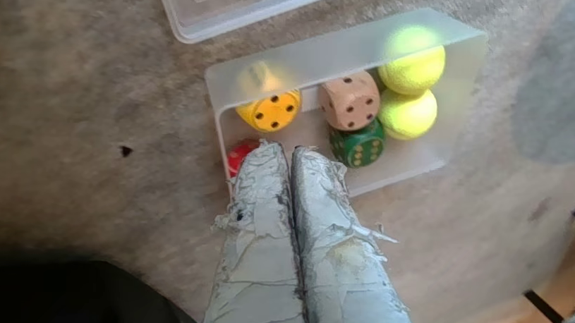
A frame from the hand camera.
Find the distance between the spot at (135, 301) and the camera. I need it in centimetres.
That's 53.6 centimetres.
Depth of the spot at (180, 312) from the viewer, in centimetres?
The spot at (180, 312) sits about 65.3 centimetres away.
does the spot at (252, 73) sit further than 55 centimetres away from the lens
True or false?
false
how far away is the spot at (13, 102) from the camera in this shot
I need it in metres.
Looks like 0.385 metres.
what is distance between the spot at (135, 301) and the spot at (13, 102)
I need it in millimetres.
roughly 278 millimetres
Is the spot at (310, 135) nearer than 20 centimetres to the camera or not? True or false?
false
